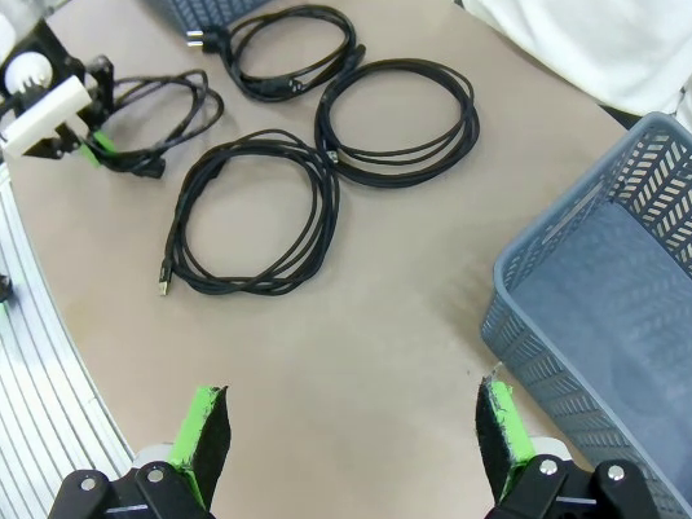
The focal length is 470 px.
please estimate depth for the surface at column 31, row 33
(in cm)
Around 27.5 cm

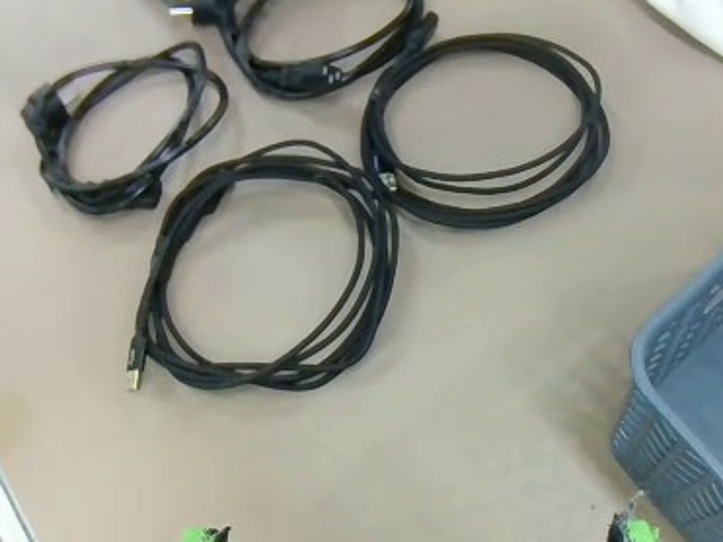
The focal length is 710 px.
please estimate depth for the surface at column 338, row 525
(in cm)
Around 37.3 cm

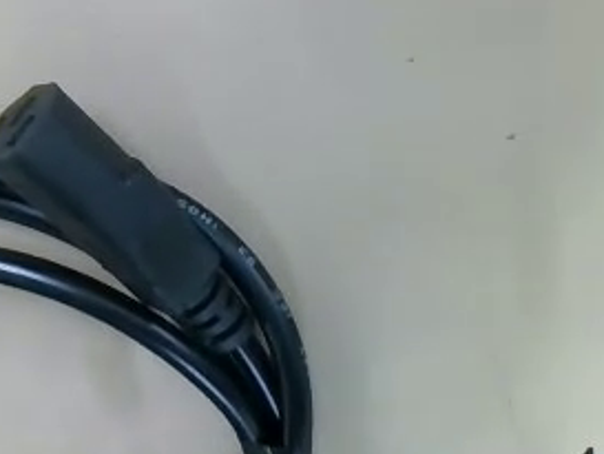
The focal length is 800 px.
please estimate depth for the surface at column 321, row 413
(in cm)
Around 17.4 cm

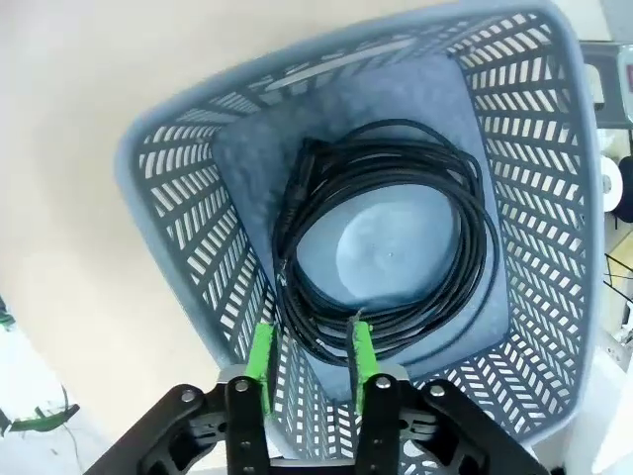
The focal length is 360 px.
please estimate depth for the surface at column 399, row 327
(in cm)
Around 29.8 cm

